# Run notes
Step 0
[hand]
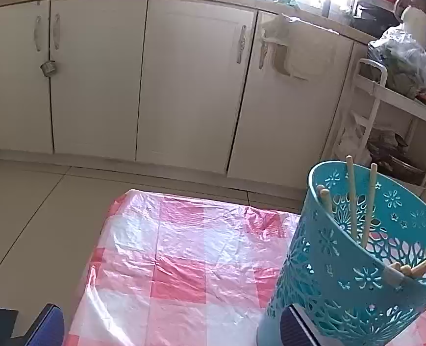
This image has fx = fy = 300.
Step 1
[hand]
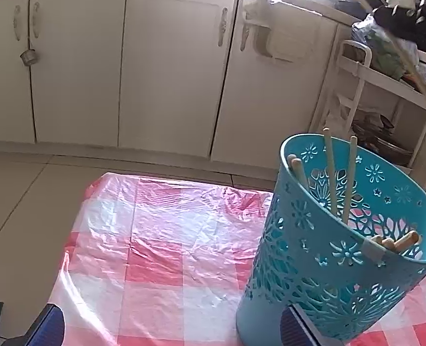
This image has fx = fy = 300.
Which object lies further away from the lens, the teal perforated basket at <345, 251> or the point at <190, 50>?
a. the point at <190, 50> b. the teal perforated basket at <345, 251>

a.

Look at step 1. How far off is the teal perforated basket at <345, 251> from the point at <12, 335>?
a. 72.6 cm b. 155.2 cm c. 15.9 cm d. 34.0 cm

a.

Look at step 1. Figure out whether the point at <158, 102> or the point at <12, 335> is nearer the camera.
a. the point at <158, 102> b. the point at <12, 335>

b.

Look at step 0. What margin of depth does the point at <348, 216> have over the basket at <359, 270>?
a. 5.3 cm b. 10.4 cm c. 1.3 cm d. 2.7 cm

b.

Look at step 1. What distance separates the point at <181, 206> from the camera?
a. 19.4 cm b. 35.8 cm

b.

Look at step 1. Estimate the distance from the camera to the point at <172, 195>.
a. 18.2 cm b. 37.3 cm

b.

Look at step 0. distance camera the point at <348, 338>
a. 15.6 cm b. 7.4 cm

a.

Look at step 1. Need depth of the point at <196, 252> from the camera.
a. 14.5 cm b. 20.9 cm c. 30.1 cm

c.

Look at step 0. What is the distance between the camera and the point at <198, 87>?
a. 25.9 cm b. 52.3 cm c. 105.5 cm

c.

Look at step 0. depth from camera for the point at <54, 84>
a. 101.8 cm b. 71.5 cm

a.

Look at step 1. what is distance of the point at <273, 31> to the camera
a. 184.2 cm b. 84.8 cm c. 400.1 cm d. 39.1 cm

b.

